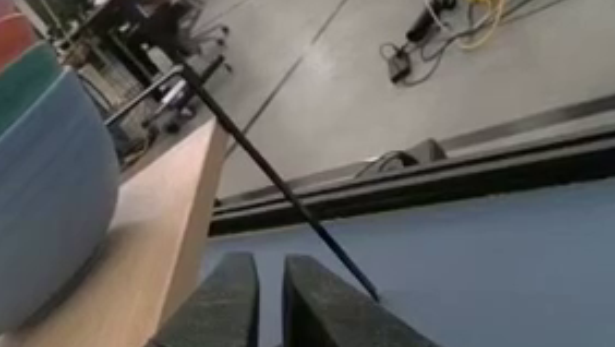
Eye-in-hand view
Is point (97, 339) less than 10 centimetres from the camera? no
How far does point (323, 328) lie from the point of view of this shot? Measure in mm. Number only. 78
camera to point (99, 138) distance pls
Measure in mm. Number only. 298
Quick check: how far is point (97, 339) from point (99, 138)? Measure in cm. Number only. 9.3
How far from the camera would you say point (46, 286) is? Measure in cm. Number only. 28.7
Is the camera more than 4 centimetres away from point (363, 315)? yes
